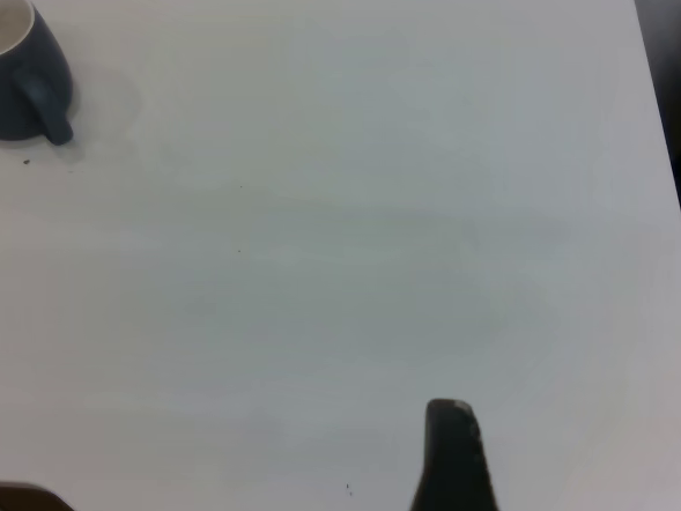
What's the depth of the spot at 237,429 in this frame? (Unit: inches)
around 18.0 in

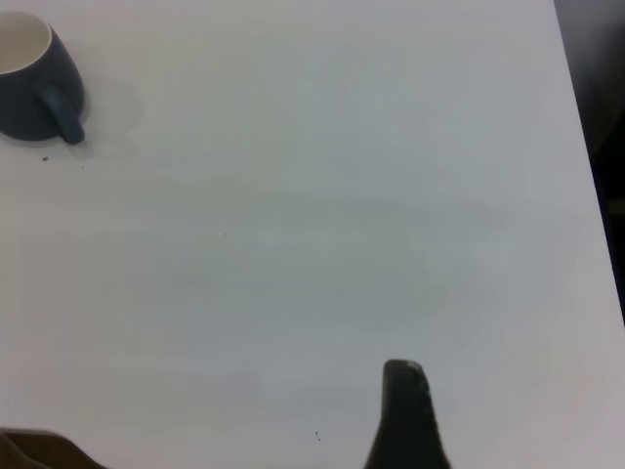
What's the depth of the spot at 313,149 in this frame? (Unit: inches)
around 22.4 in

